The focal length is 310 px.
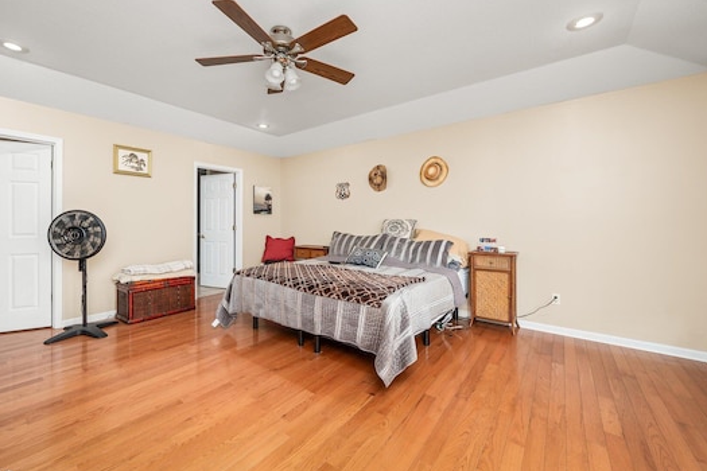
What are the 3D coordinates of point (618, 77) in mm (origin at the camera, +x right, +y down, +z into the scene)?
(2295, -1412, 2871)

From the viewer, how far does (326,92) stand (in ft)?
10.3

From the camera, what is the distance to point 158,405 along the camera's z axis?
74.0 inches

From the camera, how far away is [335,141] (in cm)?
473

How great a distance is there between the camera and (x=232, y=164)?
471cm

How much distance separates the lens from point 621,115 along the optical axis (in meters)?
3.06

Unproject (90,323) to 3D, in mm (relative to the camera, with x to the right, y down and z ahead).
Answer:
(-2953, 973, 3202)

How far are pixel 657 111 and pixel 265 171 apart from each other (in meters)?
4.91

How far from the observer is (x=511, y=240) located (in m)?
3.65

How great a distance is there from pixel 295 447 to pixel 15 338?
3.20 m

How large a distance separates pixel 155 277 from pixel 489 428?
3661mm

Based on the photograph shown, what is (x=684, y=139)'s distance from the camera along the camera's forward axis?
286 centimetres

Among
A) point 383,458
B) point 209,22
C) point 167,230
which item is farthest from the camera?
point 167,230

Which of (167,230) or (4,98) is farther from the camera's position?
(167,230)

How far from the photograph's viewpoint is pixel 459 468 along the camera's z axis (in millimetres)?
1584

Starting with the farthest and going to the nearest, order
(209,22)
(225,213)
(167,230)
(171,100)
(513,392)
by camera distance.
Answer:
(225,213) > (167,230) > (171,100) > (513,392) > (209,22)

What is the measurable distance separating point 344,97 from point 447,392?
9.50ft

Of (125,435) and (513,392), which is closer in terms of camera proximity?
(125,435)

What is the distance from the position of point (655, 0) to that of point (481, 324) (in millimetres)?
2968

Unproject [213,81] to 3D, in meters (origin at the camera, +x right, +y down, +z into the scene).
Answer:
(-1.38, -1.51, 2.75)

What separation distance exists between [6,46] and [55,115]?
1014 millimetres

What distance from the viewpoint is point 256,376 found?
90.5 inches

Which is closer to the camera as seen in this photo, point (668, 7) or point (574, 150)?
point (668, 7)
